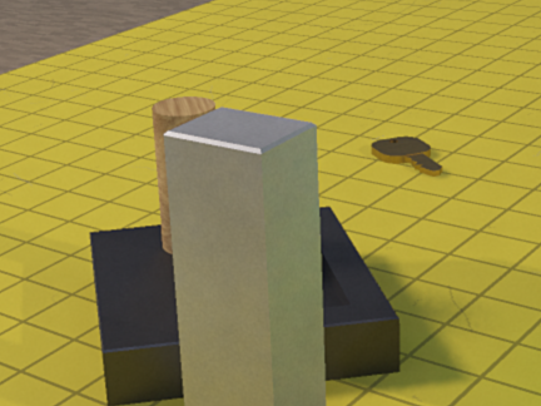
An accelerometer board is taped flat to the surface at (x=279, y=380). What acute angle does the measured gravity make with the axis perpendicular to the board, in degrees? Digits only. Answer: 90
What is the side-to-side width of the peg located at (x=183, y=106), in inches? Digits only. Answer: 0.8
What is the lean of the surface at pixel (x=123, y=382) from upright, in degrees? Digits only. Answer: 0
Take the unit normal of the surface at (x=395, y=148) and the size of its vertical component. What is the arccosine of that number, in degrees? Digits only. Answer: 1
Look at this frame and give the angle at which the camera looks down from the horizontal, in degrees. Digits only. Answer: 22
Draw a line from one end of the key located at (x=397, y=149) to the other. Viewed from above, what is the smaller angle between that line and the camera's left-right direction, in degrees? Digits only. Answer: 69
